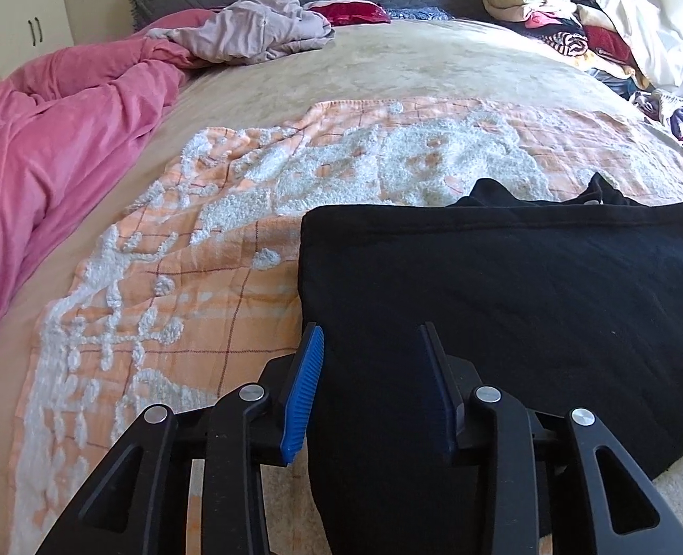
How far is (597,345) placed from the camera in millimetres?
141

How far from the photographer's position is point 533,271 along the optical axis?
179 millimetres

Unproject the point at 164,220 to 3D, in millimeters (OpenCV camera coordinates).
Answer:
(-175, -53, 283)

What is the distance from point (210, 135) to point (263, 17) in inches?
23.97

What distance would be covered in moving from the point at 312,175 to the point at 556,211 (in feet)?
0.73

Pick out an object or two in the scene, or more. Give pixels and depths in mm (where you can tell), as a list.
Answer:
- folded black garment [526, 299]: 164 mm
- rumpled pink duvet [42, 141]
- crumpled pale-lilac garment [258, 25]: 662 mm
- orange-and-white patterned blanket [200, 256]: 229 mm
- bed [421, 61]: 592 mm

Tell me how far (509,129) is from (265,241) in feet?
1.11

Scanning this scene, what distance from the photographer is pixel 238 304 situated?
0.698ft

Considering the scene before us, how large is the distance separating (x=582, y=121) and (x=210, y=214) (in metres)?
0.55

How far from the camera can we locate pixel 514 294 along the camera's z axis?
167mm

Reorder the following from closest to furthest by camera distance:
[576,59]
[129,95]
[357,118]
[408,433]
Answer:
[408,433] → [357,118] → [129,95] → [576,59]

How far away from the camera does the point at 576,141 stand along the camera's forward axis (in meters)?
0.33

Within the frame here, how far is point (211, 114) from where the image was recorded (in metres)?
0.50

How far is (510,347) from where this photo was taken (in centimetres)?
14.7

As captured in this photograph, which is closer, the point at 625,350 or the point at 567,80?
the point at 625,350

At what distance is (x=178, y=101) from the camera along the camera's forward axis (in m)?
0.61

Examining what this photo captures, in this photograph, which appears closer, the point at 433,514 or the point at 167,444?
the point at 167,444

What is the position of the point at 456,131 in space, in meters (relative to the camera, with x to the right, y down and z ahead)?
(0.136, -0.174, 0.342)
